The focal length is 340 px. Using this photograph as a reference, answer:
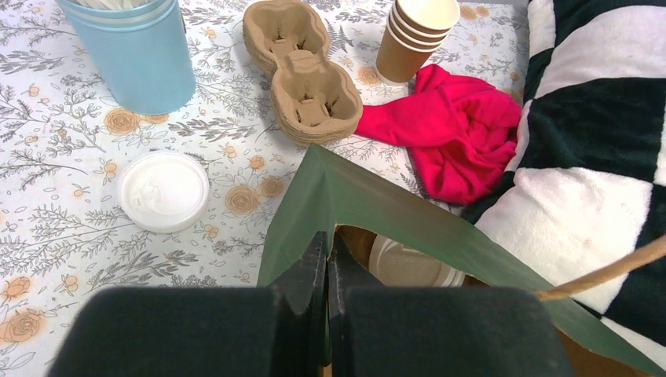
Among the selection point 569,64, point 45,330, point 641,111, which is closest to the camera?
point 45,330

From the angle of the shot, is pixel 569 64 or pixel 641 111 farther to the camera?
pixel 569 64

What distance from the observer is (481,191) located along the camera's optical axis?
45.1 cm

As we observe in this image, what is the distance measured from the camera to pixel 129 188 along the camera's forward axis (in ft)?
1.190

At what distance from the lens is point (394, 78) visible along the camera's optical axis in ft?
1.737

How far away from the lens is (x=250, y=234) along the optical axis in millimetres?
405

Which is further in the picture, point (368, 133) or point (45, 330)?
point (368, 133)

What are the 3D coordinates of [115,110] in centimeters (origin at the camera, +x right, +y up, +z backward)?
(-27.8, 10.4, -42.5)

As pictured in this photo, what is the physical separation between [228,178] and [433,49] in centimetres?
32.8

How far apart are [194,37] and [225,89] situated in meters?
0.103

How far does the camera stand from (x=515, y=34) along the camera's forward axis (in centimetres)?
67.2

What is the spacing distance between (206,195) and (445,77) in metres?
0.393

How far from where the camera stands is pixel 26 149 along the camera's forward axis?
0.383 m

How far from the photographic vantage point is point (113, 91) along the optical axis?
404 millimetres

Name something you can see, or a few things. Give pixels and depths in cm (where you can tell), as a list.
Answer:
- takeout coffee [409,263]
- loose white lid [164,191]: 37.4 cm

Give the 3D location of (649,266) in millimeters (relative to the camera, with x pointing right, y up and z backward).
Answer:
(296, -70, -315)

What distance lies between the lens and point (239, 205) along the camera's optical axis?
0.415 metres

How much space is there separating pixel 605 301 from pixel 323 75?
397mm
